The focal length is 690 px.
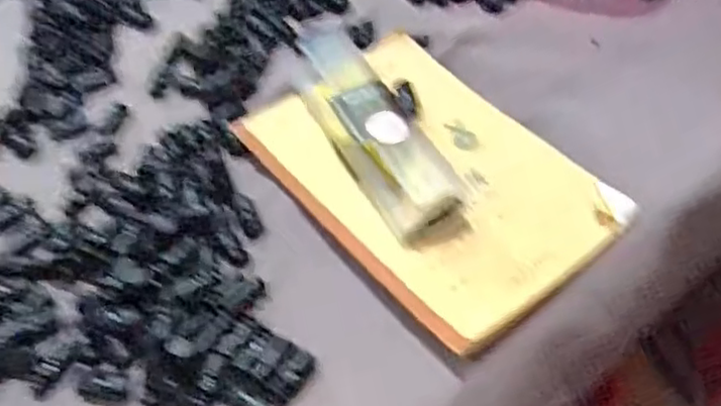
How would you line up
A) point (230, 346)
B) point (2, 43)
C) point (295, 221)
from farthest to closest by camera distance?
point (2, 43) → point (295, 221) → point (230, 346)

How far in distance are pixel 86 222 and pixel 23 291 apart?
0.051 metres

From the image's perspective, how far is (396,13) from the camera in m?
0.515

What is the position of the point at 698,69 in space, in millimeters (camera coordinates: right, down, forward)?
(234, -93, 478)

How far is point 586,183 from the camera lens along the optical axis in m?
0.406

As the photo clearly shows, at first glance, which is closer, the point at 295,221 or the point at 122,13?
the point at 295,221

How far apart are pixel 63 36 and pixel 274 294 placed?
0.905ft

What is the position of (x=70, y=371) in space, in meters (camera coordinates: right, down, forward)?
(-0.148, 0.086, 0.351)

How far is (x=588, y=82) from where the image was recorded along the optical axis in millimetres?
477

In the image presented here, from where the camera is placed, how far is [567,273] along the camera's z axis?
37.8 centimetres

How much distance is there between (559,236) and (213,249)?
7.71 inches

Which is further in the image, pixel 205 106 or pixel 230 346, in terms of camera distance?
pixel 205 106

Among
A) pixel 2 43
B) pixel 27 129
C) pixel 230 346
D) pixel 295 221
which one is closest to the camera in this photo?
pixel 230 346

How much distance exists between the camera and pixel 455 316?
1.168ft

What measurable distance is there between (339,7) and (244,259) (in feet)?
0.757

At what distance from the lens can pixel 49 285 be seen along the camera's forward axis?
376mm

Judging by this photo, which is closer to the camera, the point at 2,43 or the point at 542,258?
the point at 542,258

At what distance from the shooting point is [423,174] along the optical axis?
1.279ft

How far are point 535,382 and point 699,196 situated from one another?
0.590 ft

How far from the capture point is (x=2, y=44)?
50.6 centimetres

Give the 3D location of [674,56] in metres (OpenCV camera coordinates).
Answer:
(0.220, -0.103, 0.483)

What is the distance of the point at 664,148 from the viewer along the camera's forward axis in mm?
458

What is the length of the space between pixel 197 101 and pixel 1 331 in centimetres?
19.3
